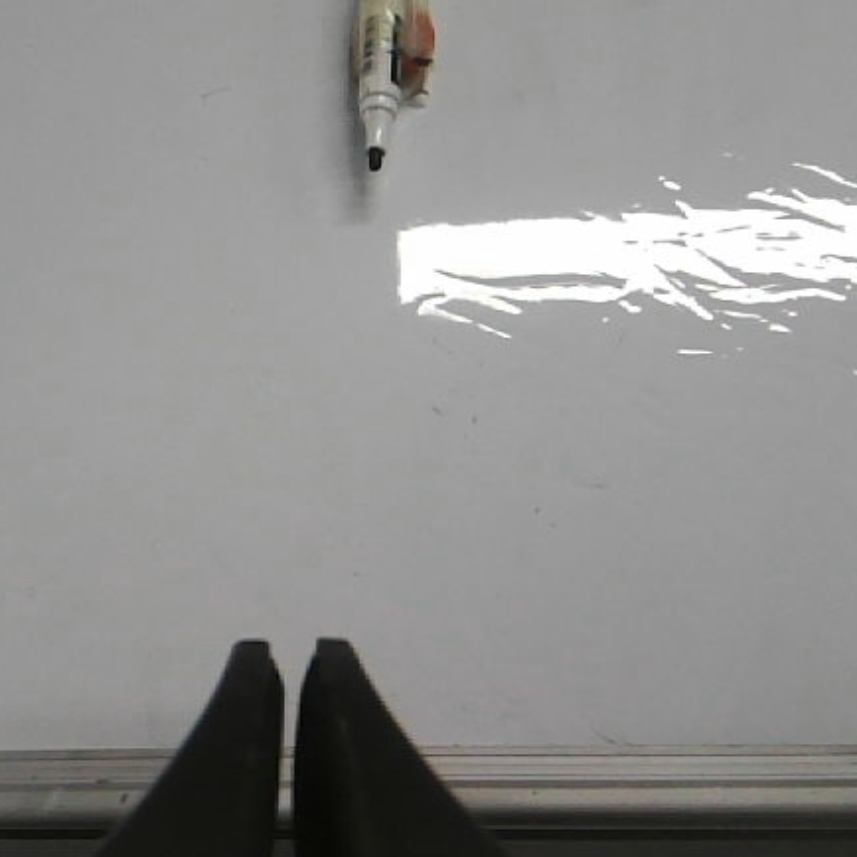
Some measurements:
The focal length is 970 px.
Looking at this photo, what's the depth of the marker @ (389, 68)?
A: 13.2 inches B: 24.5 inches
A: 13.2 inches
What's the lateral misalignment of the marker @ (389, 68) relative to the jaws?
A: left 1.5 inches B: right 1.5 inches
B: right 1.5 inches
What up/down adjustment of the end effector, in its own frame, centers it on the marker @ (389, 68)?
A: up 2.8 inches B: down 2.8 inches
A: up 2.8 inches
